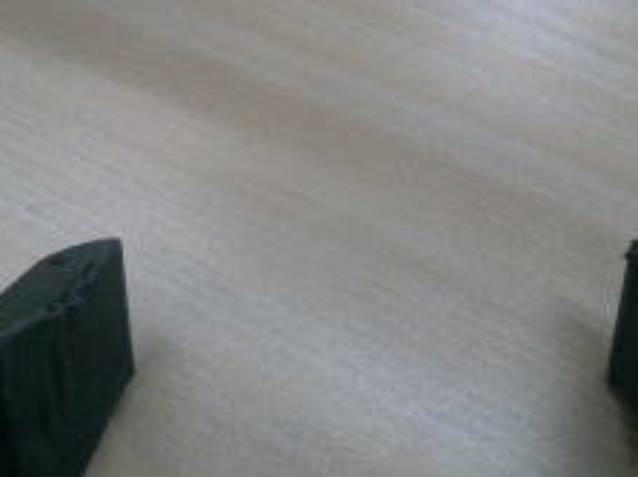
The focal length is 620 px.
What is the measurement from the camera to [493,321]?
0.108 m

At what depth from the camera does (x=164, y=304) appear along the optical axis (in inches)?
4.30

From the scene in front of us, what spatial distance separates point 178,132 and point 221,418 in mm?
58

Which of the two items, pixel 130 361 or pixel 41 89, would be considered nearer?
pixel 130 361

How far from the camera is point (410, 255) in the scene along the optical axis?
11.4 cm

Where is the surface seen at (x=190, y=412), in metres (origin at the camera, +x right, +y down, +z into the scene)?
(-0.021, 0.028, 0.101)

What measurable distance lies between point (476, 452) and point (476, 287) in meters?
0.028

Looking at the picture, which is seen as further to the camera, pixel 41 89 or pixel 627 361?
pixel 41 89

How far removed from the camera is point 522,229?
11.6 centimetres

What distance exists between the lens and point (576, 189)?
4.74 inches

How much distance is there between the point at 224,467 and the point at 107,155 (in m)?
0.065

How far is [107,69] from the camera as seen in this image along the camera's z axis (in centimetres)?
13.4

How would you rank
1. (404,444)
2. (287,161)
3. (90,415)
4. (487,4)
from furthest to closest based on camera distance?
(487,4) > (287,161) > (404,444) > (90,415)

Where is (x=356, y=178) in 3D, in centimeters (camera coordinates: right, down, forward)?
(0.7, -1.2, 12.1)

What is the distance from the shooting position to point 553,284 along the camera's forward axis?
11.1 centimetres

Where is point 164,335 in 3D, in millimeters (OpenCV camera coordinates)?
(-26, 17, 106)

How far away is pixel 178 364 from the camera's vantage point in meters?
0.104

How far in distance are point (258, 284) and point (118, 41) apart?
68mm

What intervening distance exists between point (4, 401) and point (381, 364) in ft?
0.198

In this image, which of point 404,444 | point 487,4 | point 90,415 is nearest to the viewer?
point 90,415

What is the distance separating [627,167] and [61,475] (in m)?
0.112

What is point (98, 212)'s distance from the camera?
0.118 meters

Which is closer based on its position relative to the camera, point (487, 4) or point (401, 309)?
point (401, 309)
